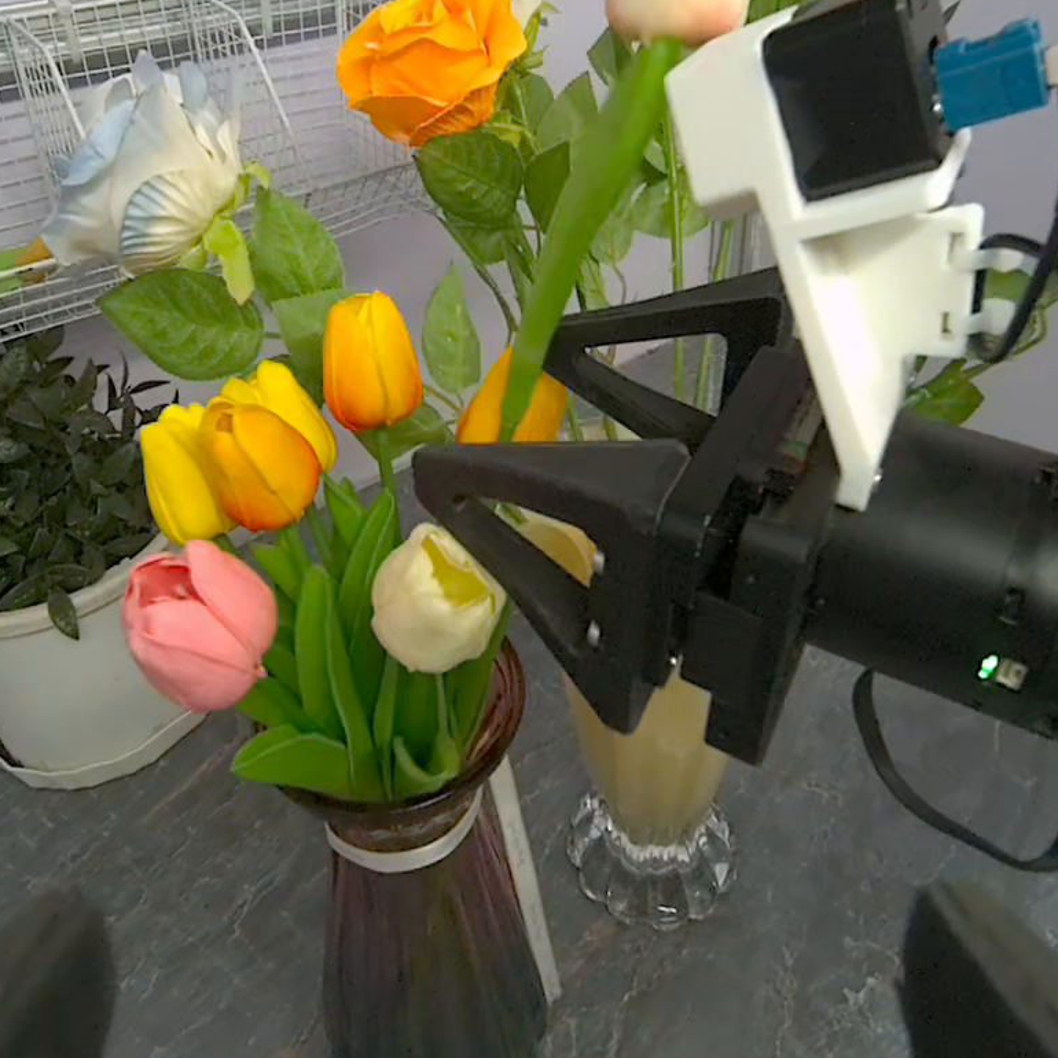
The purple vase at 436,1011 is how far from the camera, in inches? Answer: 14.5 in
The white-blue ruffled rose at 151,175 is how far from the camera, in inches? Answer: 12.3 in
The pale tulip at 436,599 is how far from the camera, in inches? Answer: 10.1 in
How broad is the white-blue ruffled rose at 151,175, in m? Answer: 0.055 m
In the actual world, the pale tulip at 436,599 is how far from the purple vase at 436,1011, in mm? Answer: 209 mm
